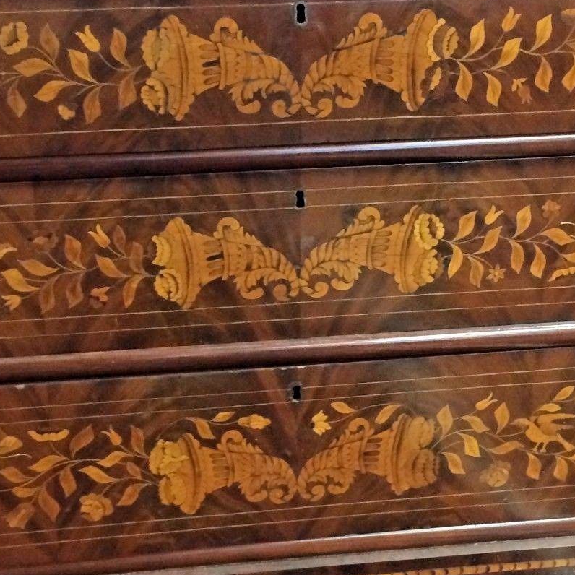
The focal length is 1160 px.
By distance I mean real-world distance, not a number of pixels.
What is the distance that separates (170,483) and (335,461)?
0.62 ft

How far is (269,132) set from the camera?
46.3 inches

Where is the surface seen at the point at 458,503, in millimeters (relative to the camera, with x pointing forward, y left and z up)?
(1371, -201, -254)

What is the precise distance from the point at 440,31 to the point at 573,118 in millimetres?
174

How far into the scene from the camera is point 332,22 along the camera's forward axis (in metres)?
1.14

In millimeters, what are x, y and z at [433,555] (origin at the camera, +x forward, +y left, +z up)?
(1374, -172, -314)

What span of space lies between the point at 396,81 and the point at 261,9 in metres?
0.16

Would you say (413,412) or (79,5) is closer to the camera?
(79,5)

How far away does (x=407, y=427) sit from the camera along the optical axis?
1.32 metres

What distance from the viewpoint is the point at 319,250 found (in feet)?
4.04

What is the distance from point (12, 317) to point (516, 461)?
1.95 ft

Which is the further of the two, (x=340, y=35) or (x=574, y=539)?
(x=574, y=539)

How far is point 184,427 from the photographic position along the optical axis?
4.22 ft

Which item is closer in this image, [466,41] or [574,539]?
[466,41]

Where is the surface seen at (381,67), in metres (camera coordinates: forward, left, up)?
(1.16, -0.10, 0.22)

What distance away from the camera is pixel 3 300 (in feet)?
3.97

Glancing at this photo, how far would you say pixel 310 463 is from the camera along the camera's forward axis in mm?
1325

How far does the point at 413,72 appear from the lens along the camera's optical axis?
1166 mm

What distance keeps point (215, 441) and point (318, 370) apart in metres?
0.14

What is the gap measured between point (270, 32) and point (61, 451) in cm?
51

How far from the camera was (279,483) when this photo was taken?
133 cm
